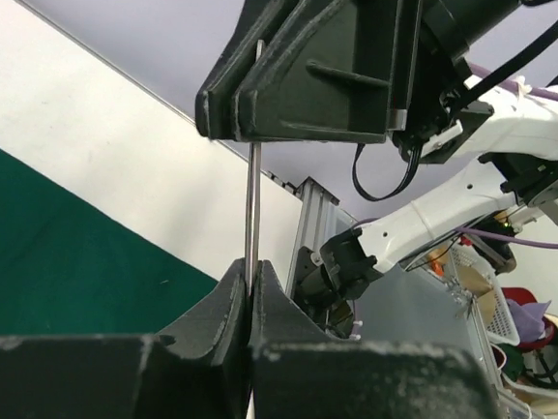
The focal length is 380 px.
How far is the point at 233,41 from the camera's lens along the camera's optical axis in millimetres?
129

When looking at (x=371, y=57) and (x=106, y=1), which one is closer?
(x=371, y=57)

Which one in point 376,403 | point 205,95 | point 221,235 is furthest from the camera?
point 221,235

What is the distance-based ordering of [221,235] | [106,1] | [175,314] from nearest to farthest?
[175,314] → [221,235] → [106,1]

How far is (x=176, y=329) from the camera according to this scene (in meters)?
0.080

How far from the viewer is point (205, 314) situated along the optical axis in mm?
89

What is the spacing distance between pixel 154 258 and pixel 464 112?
0.392 metres

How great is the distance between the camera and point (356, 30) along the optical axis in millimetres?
158

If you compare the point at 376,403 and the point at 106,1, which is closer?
the point at 376,403

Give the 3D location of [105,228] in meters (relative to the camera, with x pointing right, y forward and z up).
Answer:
(-0.220, 0.476, -0.025)

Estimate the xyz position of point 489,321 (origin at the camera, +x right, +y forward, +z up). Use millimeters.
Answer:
(656, 1181, -349)

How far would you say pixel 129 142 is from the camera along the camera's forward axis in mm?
596

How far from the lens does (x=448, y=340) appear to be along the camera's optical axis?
0.817 m

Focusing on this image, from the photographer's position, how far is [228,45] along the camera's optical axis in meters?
0.128

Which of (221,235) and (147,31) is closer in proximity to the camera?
(221,235)

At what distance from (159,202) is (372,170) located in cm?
46.8

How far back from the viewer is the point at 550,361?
4.103 feet

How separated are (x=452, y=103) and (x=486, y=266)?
129.5 centimetres

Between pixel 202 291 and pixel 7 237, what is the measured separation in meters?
0.234

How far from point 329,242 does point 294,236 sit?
0.482 feet

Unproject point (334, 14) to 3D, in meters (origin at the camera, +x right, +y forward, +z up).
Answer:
(0.019, 0.136, 0.069)

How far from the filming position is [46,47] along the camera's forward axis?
2.030 feet

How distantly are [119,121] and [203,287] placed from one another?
311 mm
